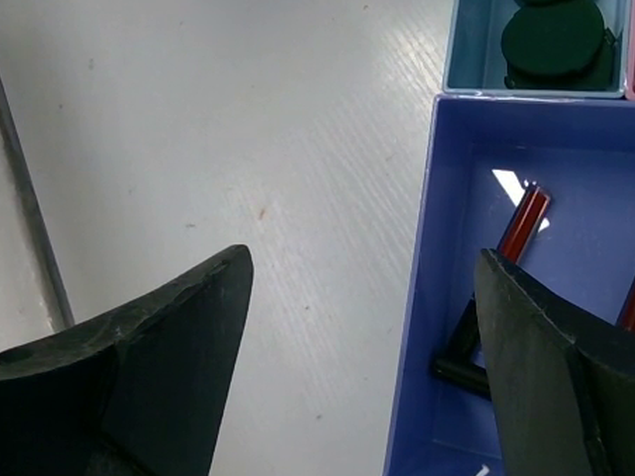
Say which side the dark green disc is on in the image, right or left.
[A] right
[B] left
A

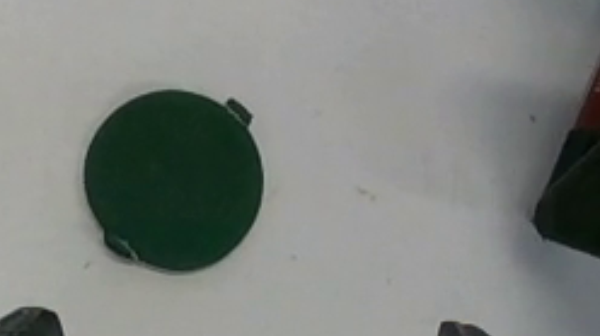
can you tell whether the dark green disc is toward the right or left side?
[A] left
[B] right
A

